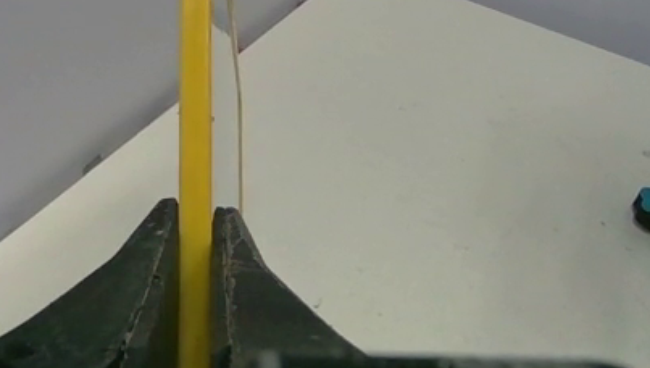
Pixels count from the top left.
How far back from the lens is the board near (197, 18), in cm?
Answer:
11.3 centimetres
How far back from the lens is the spot at pixel (91, 188), in cm?
Answer:
51.9 centimetres
How far back from the lens is the spot at pixel (576, 217), in cm?
Answer:
61.4 centimetres
How far back from the lens is the spot at pixel (520, 125), in cm?
Answer:
69.8 centimetres
